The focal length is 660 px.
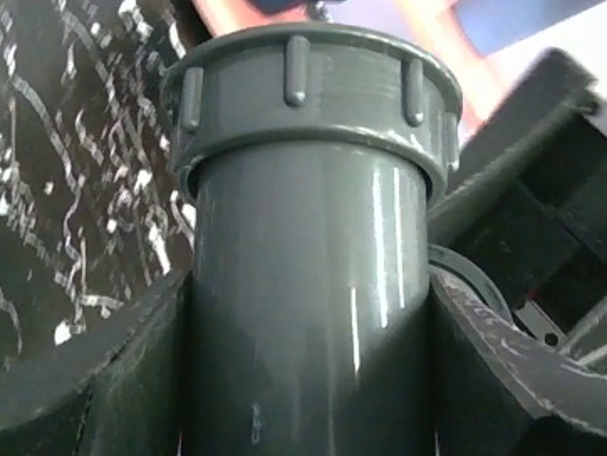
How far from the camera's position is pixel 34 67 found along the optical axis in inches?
17.72

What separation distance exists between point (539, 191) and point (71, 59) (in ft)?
1.187

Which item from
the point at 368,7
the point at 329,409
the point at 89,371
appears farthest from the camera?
the point at 368,7

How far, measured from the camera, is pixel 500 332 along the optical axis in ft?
0.351

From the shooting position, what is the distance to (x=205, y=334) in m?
0.122

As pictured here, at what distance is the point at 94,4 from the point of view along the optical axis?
1.726 feet

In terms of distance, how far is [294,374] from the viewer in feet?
0.366

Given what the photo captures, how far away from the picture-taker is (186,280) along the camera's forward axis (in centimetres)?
13.9

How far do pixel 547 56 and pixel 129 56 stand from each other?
0.383 metres

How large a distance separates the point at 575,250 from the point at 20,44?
384mm

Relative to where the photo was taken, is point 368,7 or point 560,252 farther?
point 368,7

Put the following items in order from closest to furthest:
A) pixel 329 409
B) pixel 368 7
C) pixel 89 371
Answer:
pixel 89 371
pixel 329 409
pixel 368 7

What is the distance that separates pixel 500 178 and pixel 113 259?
278mm

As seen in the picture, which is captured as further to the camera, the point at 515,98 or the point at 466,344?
the point at 515,98

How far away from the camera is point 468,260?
0.276 metres

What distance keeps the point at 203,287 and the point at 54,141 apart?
353 mm

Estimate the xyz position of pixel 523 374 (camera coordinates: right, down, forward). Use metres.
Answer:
(0.030, 0.020, 0.089)

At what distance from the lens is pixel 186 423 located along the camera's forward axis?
124 mm

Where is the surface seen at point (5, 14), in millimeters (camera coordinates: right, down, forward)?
(-206, -148, 450)

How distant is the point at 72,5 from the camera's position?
19.91 inches

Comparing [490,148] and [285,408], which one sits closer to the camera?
[285,408]

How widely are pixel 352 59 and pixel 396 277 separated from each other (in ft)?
0.136

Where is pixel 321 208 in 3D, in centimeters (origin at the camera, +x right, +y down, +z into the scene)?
(0.3, -0.4, 11.8)
